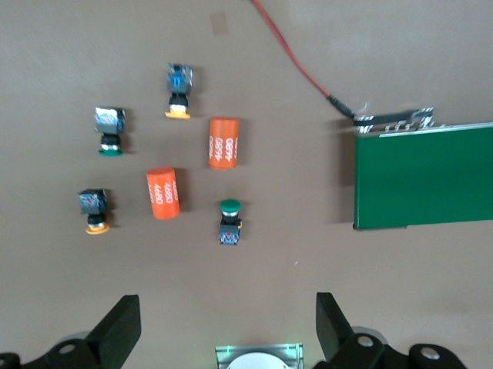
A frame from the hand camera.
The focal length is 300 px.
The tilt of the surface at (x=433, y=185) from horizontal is 2 deg.
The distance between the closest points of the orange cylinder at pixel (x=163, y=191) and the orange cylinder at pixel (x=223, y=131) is 6.2 cm.
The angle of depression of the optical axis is 70 deg.
